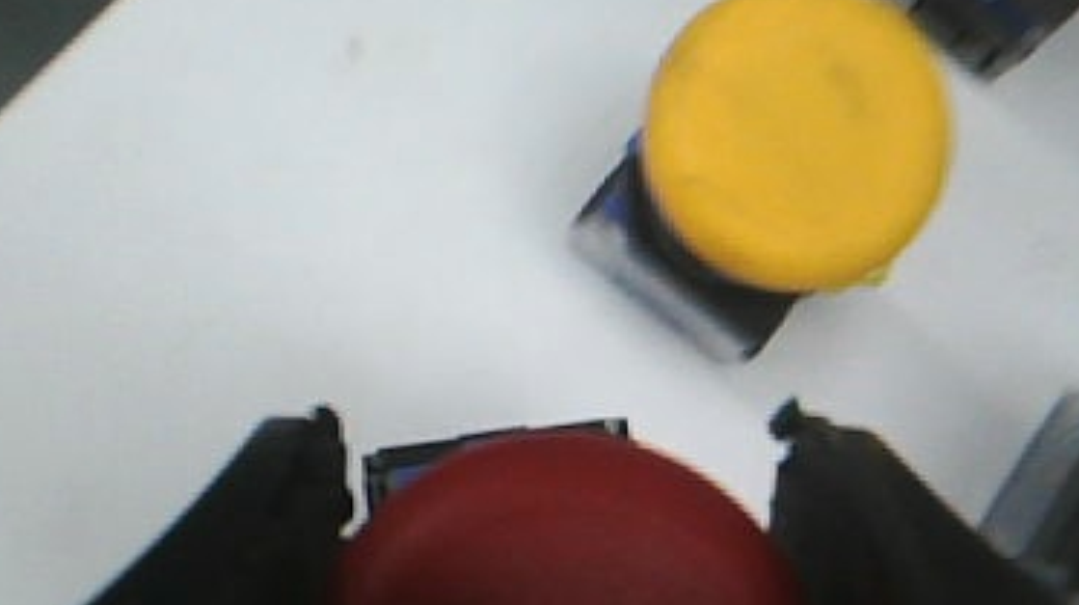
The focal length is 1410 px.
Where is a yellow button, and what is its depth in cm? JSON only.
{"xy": [799, 114], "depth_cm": 17.2}
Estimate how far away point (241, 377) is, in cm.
23.3
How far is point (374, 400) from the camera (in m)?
0.234
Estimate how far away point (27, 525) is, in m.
0.226
